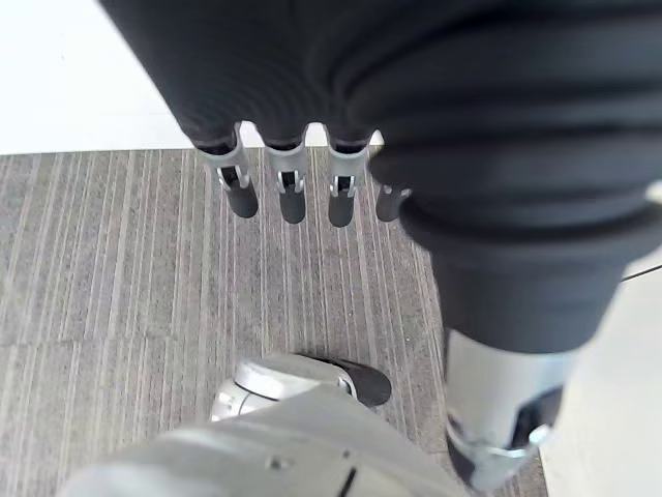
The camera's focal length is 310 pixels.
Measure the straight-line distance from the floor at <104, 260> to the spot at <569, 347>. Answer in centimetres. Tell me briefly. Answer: Estimated: 71.9 cm.
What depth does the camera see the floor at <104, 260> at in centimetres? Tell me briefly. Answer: About 59.1 cm.
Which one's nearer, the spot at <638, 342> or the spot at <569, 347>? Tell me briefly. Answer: The nearer one is the spot at <569, 347>.
